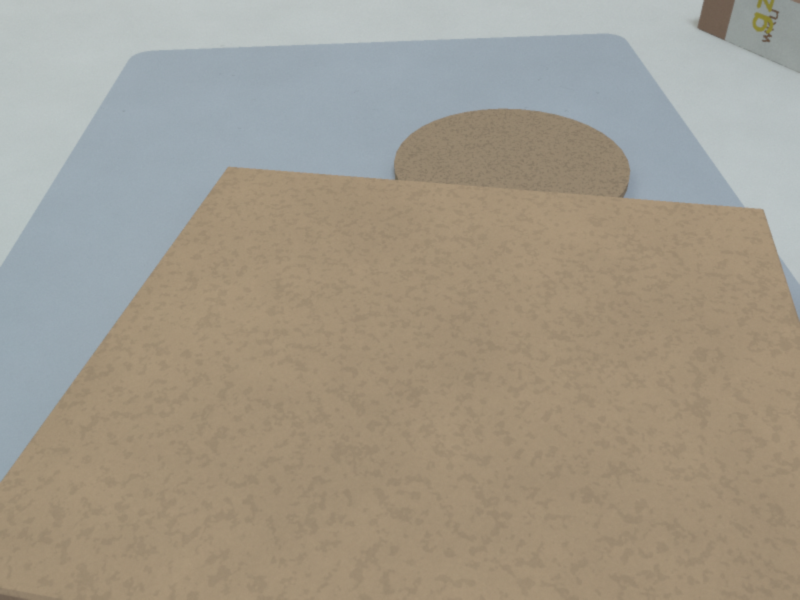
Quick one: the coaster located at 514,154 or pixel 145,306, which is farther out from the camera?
The coaster located at 514,154
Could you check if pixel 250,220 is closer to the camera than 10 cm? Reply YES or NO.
NO
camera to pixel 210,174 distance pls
About 28.8 cm
